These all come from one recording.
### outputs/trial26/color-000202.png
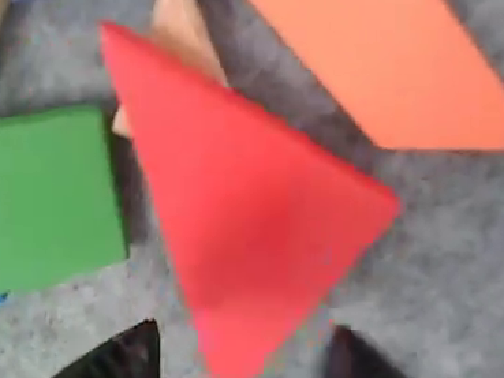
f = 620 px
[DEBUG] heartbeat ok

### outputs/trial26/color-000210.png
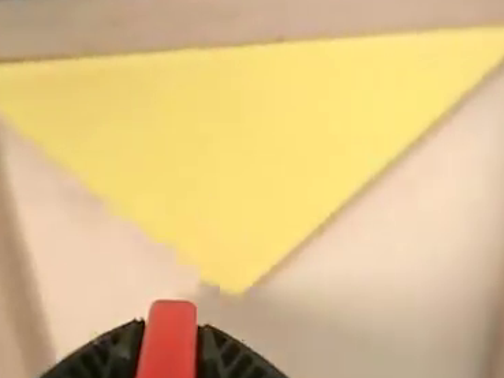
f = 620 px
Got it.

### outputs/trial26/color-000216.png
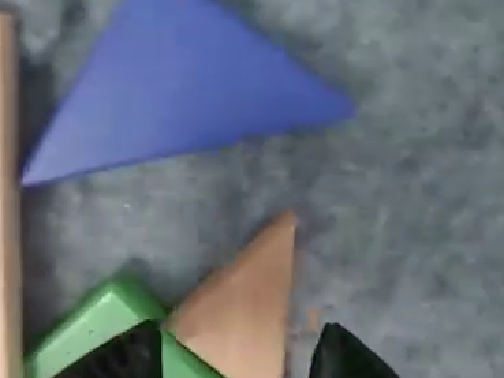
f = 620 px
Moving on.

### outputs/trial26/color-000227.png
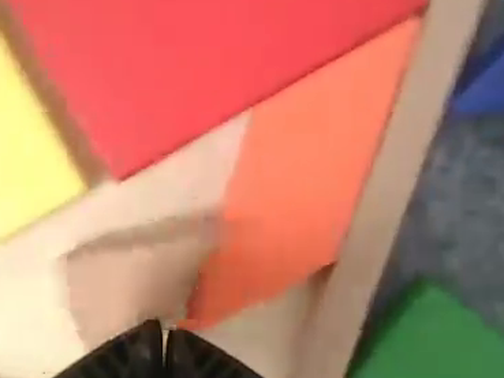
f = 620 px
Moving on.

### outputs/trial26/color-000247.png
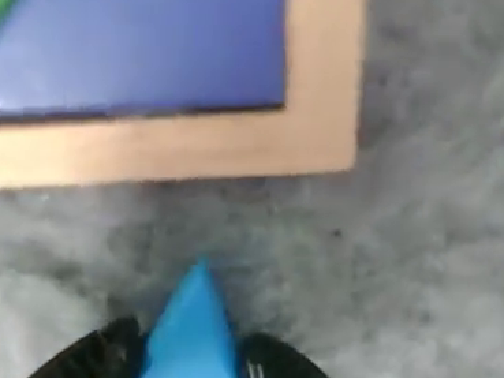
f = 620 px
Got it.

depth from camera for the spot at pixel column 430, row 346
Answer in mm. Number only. 121
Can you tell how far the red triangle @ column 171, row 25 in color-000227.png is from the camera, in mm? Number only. 123
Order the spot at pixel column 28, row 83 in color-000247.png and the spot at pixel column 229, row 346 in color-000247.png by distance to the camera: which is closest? spot at pixel column 28, row 83 in color-000247.png
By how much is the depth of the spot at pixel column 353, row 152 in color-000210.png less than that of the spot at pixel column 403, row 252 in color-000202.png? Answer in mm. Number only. 32
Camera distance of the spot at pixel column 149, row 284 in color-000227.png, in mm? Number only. 131
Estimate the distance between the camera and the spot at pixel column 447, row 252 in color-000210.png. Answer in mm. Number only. 135
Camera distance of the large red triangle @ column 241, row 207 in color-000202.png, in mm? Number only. 128
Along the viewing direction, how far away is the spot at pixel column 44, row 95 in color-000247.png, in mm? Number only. 89
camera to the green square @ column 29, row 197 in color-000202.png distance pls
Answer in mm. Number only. 129
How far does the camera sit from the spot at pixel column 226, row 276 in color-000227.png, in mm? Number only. 132
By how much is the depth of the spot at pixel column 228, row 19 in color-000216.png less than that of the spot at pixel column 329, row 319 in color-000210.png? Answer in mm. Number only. 30
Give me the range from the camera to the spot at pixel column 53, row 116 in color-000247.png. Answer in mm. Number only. 92
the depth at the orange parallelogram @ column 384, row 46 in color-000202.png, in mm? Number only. 125
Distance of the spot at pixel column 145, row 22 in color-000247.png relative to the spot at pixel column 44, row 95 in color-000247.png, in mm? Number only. 18
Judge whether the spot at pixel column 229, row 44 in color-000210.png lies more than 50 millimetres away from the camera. yes
